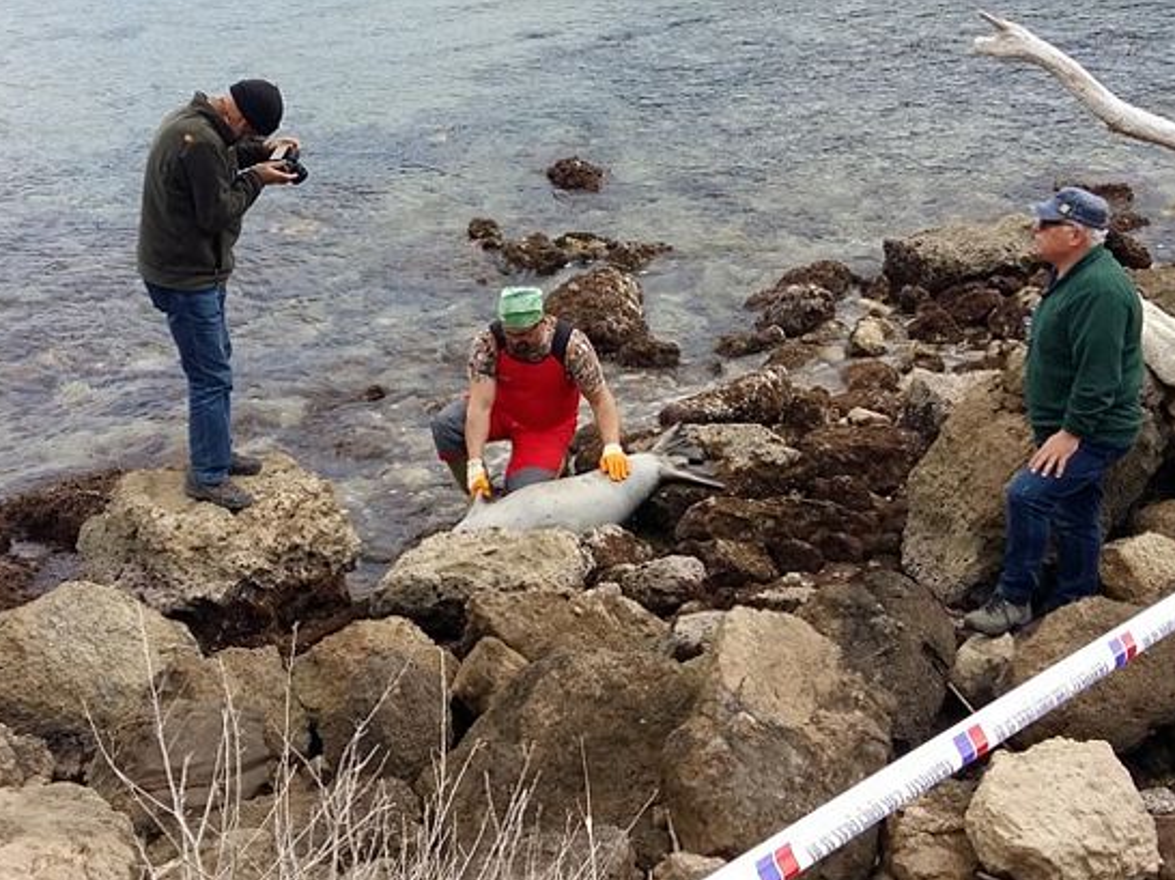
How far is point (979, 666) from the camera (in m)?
6.539
